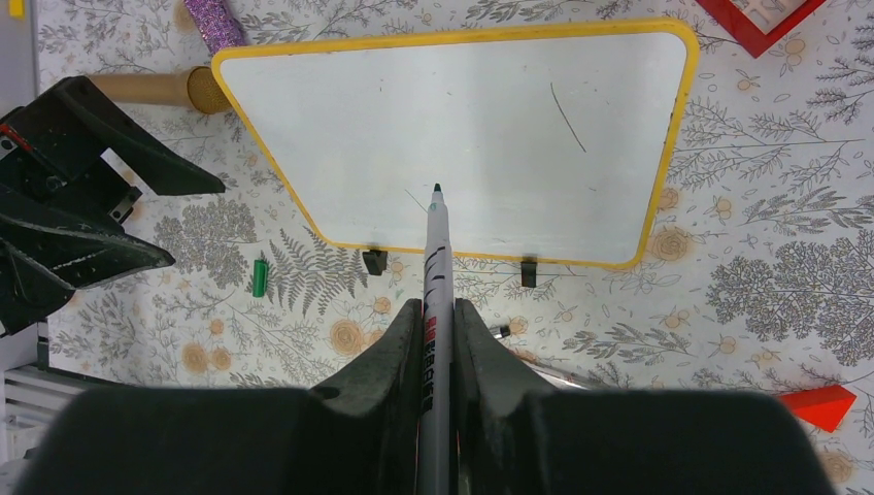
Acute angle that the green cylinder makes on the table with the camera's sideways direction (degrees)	86°
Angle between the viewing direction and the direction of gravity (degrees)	18°
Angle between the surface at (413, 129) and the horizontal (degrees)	50°
